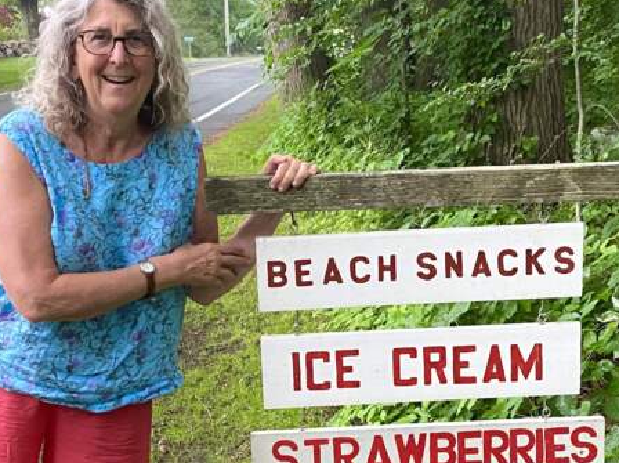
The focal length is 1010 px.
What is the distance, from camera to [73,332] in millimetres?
2374

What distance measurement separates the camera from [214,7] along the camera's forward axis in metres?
70.8

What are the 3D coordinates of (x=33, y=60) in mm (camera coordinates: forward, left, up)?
(2507, 647, 400)

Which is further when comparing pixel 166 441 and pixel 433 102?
pixel 433 102

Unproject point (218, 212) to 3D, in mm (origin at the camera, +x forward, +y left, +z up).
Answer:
(2482, 216, 44)

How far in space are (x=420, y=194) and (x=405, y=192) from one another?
0.04m

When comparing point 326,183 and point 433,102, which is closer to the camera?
point 326,183

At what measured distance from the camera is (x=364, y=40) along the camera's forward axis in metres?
6.75

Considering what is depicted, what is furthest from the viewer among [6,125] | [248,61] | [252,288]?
[248,61]

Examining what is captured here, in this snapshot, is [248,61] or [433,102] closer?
[433,102]

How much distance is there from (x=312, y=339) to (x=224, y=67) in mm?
40446

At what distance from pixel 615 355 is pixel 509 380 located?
136cm

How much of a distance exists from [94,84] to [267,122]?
47.9 feet

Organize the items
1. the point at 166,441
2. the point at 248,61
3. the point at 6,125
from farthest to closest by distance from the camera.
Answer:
the point at 248,61 > the point at 166,441 > the point at 6,125

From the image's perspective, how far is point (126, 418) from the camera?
2.49m

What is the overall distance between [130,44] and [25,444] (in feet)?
3.19

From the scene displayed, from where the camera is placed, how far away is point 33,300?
2.27 m

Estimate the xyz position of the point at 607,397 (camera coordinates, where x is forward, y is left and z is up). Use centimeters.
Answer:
(348, -105, -58)

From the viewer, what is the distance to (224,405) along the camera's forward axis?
4.92 m

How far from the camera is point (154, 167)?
2404mm

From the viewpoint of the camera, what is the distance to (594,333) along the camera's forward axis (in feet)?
12.6

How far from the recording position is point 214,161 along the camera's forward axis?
1213cm

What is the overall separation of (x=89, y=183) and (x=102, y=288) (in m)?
0.24
